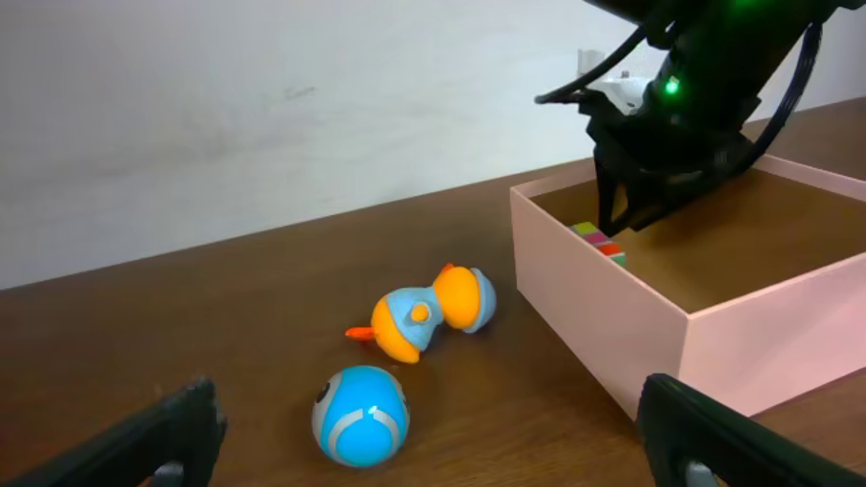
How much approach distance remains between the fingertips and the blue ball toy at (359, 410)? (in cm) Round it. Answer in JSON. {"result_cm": 11}
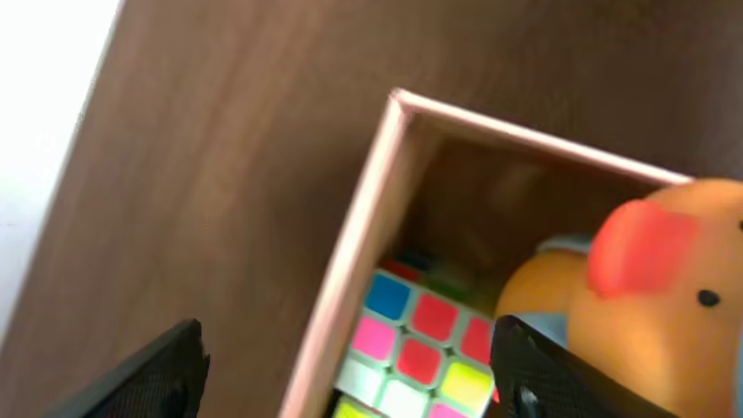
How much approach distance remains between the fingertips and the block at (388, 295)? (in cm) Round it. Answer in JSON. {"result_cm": 5}
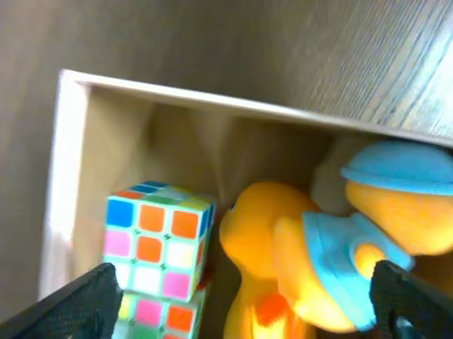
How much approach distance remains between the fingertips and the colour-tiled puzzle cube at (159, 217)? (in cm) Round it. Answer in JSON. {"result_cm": 8}
